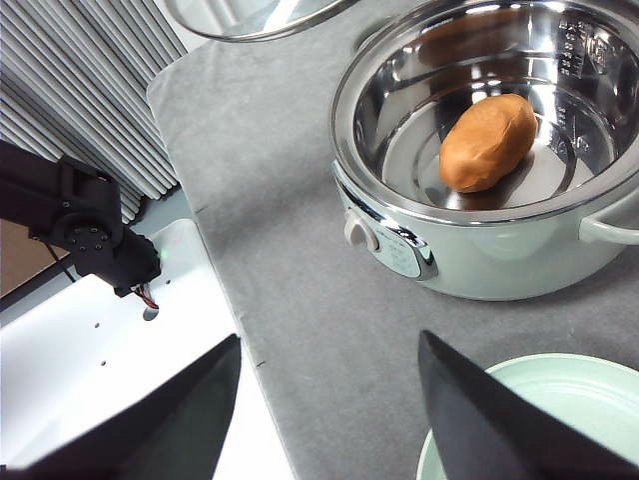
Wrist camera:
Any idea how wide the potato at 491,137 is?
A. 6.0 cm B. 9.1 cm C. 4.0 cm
A

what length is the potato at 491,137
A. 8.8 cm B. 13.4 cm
A

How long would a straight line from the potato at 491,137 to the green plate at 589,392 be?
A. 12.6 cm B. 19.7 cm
B

